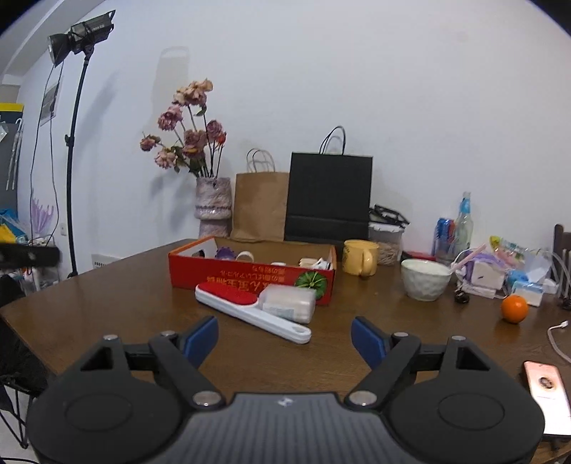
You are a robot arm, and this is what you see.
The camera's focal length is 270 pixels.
<question>depth from camera for the brown bag at pixel [261, 207]
In centimetres, please.</question>
<answer>About 87.8 cm.</answer>
<question>depth from camera for the brown table at pixel [143, 307]
In centimetres, please.</question>
<answer>About 41.7 cm.</answer>
<question>depth from camera for the black bag at pixel [328, 198]
In centimetres, please.</question>
<answer>About 77.4 cm.</answer>
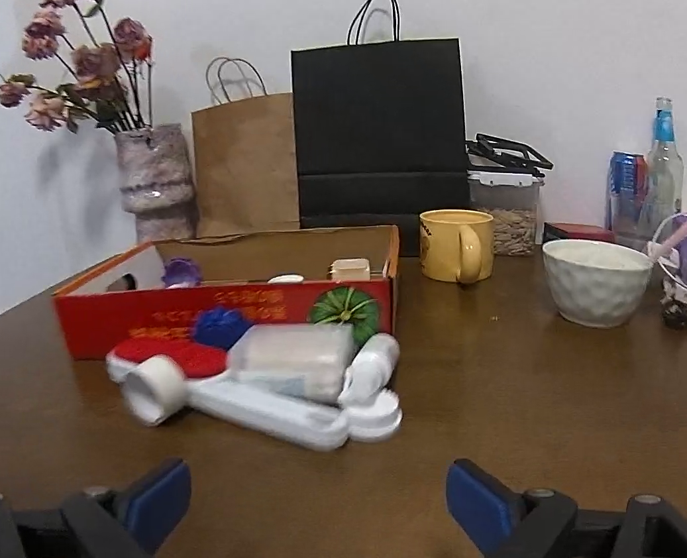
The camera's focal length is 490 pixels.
<question>depth from camera for the white tape roll at pixel [157, 392]
In centimetres, please.</question>
<answer>About 31.2 cm.</answer>
<question>depth from camera for the point at [591, 189]
In centimetres, please.</question>
<answer>About 75.1 cm.</answer>
<question>depth from camera for the red cardboard box at pixel [194, 307]
In centimetres, please.</question>
<answer>About 41.1 cm.</answer>
